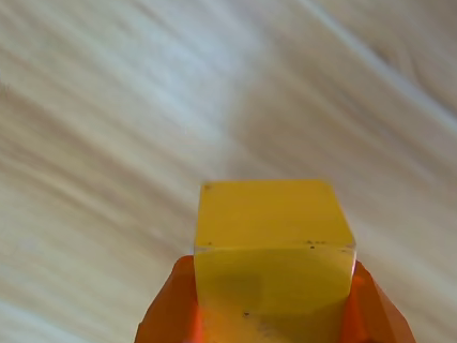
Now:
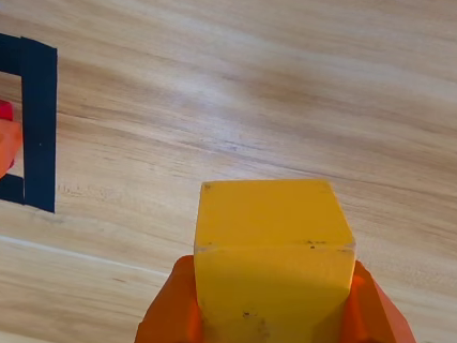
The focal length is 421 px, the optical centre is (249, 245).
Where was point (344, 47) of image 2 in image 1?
[351, 204]
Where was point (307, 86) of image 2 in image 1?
hidden
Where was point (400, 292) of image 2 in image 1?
out of view
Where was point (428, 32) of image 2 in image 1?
[445, 224]
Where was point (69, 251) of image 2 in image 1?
out of view
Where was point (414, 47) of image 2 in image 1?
[424, 232]
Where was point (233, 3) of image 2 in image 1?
[243, 111]
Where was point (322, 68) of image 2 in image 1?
hidden
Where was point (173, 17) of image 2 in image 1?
[164, 97]
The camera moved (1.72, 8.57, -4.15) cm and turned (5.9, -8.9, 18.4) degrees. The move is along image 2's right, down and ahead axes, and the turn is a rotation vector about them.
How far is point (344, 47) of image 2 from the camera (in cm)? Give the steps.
In image 1: (351, 204)
Lens distortion: small
With the camera's turn undone = (351, 204) rotated by (-5.9, 8.9, -18.4) degrees = (409, 204)
Shift in y = 204 - 47 = 157 px
Pixels from centre = 204 - 245 = -41 px
Depth = (focal length · move down - pixels from centre · move ahead) / shift = (421 · 8.57 - (-41) · (-4.15)) / 157 = (3607.97 - 170.15) / 157 = 3437.82 / 157 = 21.9 cm
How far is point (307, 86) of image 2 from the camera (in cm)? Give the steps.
In image 1: hidden, so can't triangulate
Estimated depth ≈ 22.8 cm
